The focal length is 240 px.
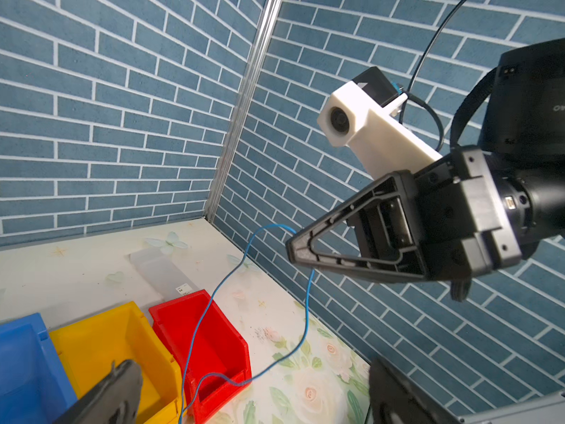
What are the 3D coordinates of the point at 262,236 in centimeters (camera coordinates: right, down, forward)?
(-7.5, 8.2, 79.9)

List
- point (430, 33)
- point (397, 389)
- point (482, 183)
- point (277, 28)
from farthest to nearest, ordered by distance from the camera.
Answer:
point (277, 28) > point (430, 33) > point (482, 183) > point (397, 389)

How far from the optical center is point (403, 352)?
62.9 centimetres

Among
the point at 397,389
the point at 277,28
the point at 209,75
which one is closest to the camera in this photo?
the point at 397,389

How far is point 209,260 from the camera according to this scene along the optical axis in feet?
2.171

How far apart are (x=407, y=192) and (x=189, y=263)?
57.9 cm

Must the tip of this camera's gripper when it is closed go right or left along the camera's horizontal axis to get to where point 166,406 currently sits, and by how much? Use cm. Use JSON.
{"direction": "left", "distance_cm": 14.7}

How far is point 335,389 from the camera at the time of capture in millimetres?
505

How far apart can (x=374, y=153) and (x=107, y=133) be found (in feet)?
1.843

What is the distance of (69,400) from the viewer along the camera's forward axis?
0.205m

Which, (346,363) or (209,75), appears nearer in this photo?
(346,363)

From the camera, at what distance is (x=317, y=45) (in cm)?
64.6

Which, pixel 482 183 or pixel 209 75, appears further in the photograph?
pixel 209 75

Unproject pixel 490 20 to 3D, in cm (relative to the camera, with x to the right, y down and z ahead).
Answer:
(36.5, -31.8, 49.9)

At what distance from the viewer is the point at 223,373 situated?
0.413 metres

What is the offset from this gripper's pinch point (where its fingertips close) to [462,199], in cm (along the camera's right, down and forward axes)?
(10.9, -6.2, 5.3)

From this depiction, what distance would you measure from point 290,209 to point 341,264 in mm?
591

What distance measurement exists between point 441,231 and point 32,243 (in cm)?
71.1

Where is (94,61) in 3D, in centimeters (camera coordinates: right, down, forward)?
(-35.6, -26.6, 42.4)

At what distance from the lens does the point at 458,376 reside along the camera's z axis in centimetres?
58.0

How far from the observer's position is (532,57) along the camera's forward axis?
0.176 meters

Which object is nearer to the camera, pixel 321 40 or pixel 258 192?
pixel 321 40

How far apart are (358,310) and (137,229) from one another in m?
0.654

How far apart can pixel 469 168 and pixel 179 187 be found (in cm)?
73.6

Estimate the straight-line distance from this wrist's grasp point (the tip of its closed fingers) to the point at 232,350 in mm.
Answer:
375

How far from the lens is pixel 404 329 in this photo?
2.046ft

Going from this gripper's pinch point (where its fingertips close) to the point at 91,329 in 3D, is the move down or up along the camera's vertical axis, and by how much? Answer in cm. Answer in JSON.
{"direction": "down", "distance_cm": 10.7}
